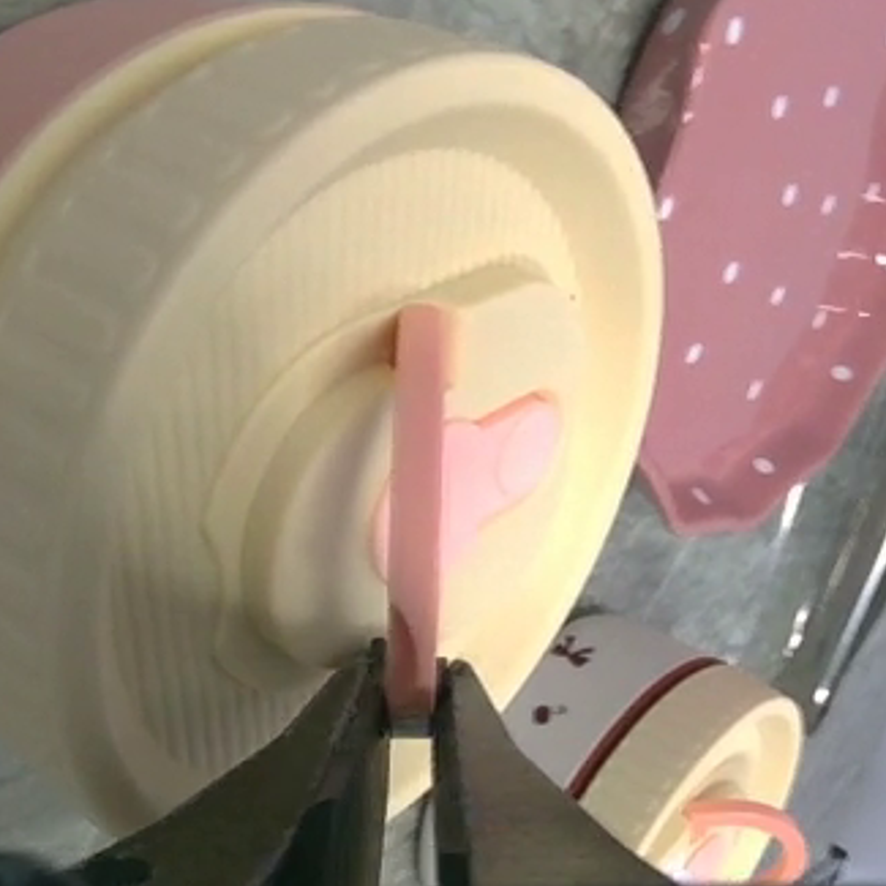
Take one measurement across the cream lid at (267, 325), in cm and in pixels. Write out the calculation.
Physical span ≈ 7.3 cm
Edge pixels: (181, 76), (374, 633)
Span in the image = √((374 - 181)² + (633 - 76)²) = 589 px
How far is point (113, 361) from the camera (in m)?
0.102
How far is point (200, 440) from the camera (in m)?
0.114
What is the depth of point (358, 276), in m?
0.123
